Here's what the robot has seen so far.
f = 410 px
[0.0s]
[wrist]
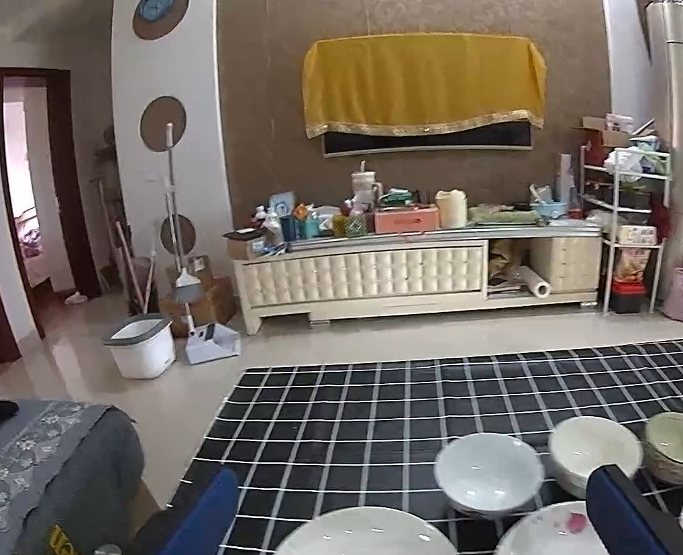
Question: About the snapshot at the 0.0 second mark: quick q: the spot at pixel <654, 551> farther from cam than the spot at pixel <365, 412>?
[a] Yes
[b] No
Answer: [b] No

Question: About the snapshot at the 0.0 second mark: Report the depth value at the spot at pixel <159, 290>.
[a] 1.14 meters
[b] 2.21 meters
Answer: [b] 2.21 meters

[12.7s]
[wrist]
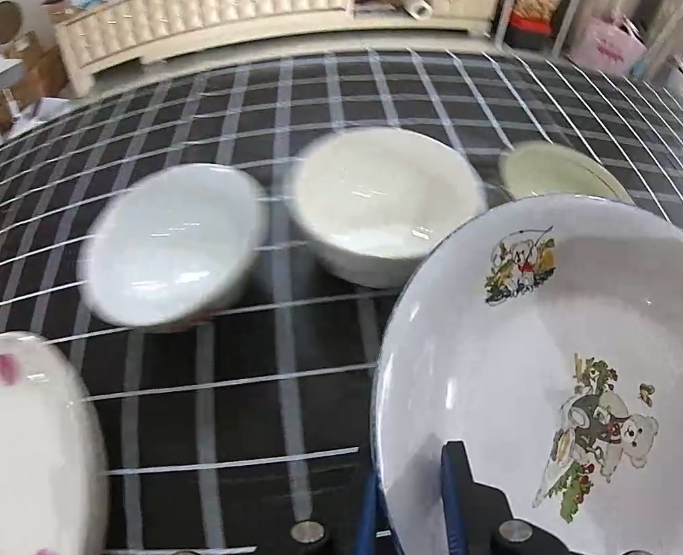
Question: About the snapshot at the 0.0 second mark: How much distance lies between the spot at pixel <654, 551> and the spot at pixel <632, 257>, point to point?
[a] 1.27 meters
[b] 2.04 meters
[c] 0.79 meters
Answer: [b] 2.04 meters

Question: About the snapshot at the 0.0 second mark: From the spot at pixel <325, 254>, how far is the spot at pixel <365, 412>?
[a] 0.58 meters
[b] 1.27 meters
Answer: [b] 1.27 meters

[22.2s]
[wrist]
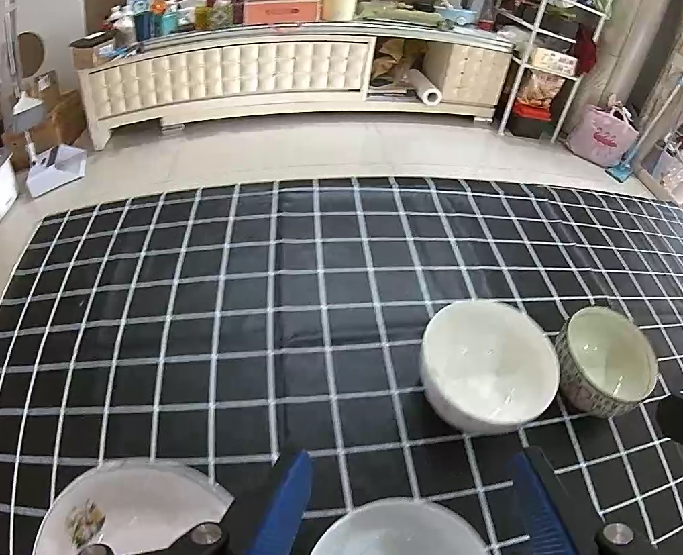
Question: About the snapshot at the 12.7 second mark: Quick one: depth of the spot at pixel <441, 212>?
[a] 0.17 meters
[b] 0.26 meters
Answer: [b] 0.26 meters

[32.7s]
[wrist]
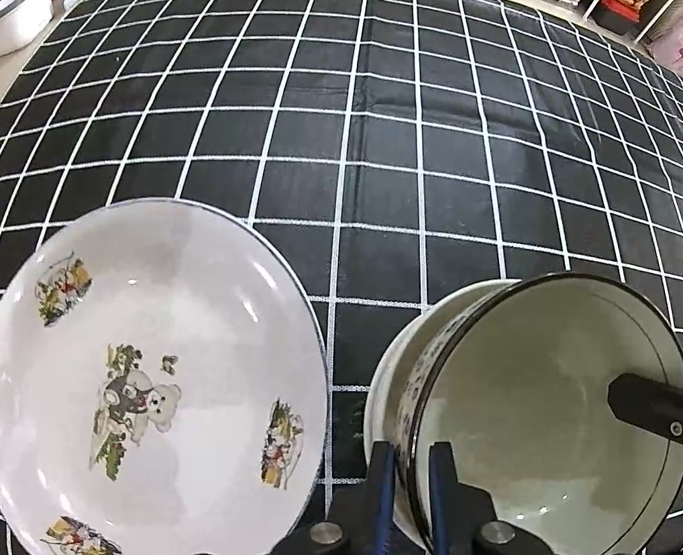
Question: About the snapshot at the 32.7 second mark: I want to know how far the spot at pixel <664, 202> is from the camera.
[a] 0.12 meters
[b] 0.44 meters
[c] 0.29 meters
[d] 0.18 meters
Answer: [c] 0.29 meters

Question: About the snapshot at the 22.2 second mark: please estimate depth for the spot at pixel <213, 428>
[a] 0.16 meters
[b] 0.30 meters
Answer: [b] 0.30 meters

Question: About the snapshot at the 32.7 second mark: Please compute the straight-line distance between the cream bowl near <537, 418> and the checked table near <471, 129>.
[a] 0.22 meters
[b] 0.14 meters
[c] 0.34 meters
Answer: [a] 0.22 meters

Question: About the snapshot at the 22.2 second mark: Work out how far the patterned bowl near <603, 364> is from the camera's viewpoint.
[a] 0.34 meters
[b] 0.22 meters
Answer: [a] 0.34 meters

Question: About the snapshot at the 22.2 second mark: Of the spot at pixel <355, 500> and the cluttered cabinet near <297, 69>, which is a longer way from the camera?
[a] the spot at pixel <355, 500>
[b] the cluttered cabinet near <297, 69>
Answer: [b] the cluttered cabinet near <297, 69>

